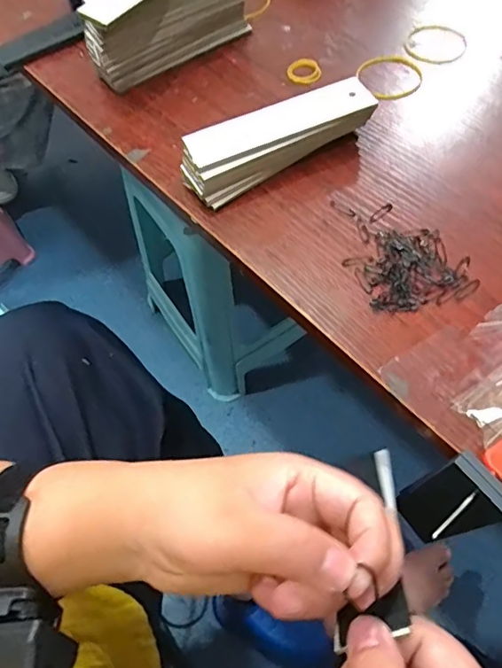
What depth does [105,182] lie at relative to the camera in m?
1.396

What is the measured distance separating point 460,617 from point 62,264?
1.133m

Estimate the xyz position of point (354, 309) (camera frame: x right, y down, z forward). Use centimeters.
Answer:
(5.8, -1.4, 29.3)

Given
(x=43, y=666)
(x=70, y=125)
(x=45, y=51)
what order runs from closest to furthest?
(x=43, y=666) → (x=45, y=51) → (x=70, y=125)

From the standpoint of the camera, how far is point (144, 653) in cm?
35.7

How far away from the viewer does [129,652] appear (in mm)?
354

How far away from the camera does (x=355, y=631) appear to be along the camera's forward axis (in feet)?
0.671

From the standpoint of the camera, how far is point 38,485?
0.248 meters

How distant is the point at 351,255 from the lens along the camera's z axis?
12.29 inches

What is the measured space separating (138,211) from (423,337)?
2.437ft

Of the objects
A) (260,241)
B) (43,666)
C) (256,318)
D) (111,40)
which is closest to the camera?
(43,666)

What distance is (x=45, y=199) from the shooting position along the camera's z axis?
146.0cm

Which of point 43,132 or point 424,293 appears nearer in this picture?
point 424,293

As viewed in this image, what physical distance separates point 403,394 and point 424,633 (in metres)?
0.106

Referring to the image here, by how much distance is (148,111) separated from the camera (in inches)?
15.65

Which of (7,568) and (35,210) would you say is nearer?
(7,568)

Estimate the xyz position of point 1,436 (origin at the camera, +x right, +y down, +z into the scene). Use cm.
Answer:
(-17.7, 7.3, 36.8)

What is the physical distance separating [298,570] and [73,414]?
252mm

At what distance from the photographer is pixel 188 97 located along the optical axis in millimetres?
398

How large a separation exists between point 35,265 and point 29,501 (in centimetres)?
116.6

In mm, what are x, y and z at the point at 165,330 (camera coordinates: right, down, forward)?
(-193, -9, 1171)

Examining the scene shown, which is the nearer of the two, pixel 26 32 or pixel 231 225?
pixel 231 225

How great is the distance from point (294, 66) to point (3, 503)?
0.363 m
